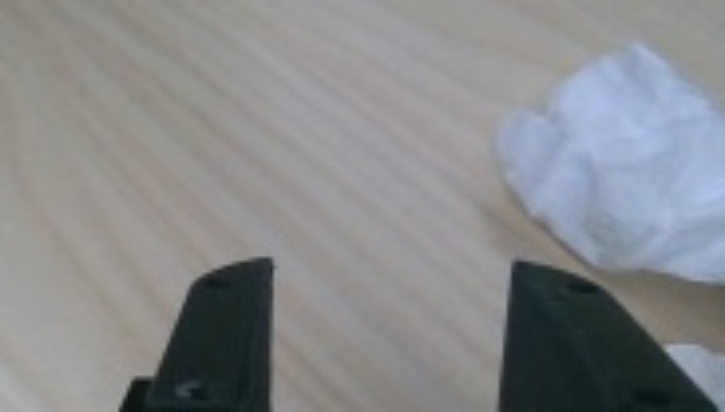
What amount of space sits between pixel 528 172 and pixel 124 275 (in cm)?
8.8

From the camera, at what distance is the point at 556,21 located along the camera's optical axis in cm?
21.4

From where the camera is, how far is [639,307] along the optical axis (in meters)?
0.179

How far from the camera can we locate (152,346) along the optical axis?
6.97 inches

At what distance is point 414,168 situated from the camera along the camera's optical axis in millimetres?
196

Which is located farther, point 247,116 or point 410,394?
point 247,116

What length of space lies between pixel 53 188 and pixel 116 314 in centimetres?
3.7

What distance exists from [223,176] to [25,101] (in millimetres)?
55

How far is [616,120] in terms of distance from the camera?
185 mm

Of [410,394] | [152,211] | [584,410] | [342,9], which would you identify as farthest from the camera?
[342,9]

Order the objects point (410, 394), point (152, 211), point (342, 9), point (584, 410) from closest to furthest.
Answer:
1. point (584, 410)
2. point (410, 394)
3. point (152, 211)
4. point (342, 9)

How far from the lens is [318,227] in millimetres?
190

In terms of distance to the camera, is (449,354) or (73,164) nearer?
(449,354)

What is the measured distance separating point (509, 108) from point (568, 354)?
12.4 cm

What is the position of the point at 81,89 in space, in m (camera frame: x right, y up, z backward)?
(-0.069, 0.029, -0.209)

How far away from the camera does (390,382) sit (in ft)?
0.567

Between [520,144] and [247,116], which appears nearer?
[520,144]

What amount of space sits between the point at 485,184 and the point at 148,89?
0.084 metres

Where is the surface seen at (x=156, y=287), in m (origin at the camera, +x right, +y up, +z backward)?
(-0.045, -0.018, -0.184)

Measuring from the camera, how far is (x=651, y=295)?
18.0 centimetres

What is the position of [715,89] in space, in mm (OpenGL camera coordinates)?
(80, 26, -204)

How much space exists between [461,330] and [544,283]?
8.2cm

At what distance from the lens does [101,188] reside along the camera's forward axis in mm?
196
